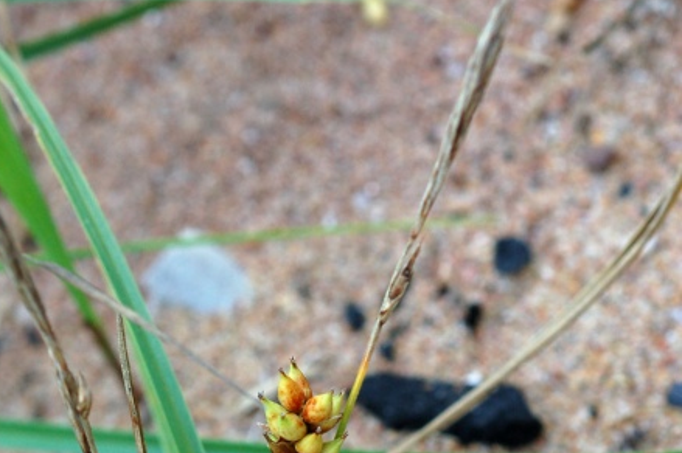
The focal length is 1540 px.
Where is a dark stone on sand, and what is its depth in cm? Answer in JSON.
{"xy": [440, 396], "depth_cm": 24.4}
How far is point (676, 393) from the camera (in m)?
0.236
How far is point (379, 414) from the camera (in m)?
0.248
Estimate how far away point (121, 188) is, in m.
0.304
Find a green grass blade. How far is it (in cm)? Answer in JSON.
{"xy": [140, 340], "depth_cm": 19.0}
